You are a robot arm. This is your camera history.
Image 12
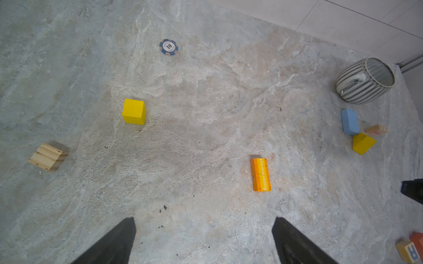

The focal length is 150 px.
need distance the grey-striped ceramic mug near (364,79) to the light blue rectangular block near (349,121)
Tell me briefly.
Somewhere around 92 mm.
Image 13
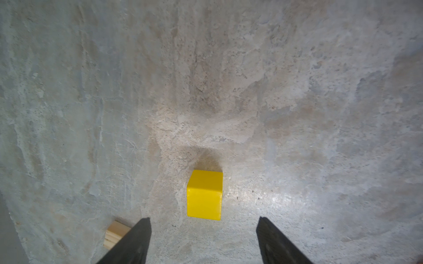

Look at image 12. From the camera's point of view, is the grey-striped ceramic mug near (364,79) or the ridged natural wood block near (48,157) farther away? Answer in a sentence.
It's the grey-striped ceramic mug.
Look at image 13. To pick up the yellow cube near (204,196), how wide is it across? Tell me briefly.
Around 30 mm across.
